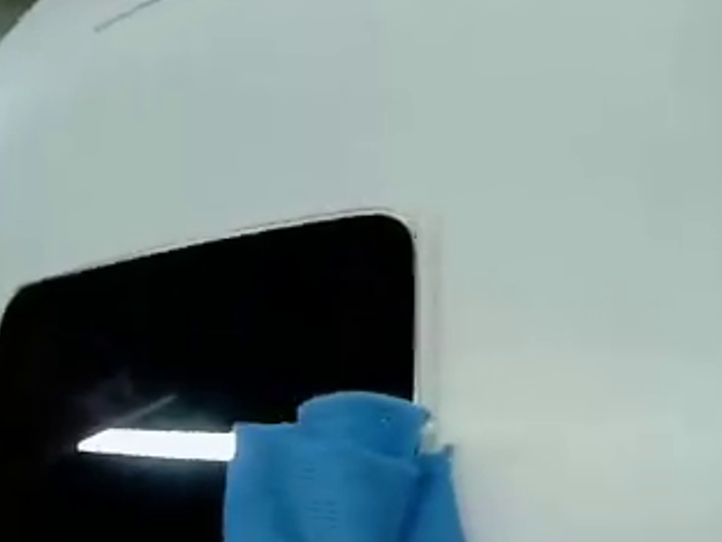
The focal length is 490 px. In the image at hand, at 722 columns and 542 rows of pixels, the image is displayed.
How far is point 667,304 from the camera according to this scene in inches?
5.45

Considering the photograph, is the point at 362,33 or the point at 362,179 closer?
the point at 362,179

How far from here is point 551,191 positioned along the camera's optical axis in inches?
6.73

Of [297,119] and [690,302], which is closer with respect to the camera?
[690,302]

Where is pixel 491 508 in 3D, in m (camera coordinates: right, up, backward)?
(0.038, -0.066, -0.123)

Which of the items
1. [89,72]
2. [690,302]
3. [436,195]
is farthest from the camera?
[89,72]

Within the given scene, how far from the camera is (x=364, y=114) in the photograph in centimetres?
21.7

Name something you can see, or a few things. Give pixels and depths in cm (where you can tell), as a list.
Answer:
- mirror (188, 362)
- blue cleaning cloth (339, 489): 10.2 cm

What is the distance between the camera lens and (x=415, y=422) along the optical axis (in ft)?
0.376

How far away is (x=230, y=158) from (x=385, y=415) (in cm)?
16.1

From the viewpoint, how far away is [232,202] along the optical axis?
212 mm

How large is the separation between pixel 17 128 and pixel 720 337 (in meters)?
0.530

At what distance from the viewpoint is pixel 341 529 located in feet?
0.319

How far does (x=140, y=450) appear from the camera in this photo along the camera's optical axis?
0.156 meters

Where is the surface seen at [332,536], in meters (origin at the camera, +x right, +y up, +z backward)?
(-0.006, -0.058, -0.097)

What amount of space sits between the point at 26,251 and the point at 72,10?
51.7 cm

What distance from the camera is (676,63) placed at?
0.191 metres

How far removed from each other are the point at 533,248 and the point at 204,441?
0.425ft
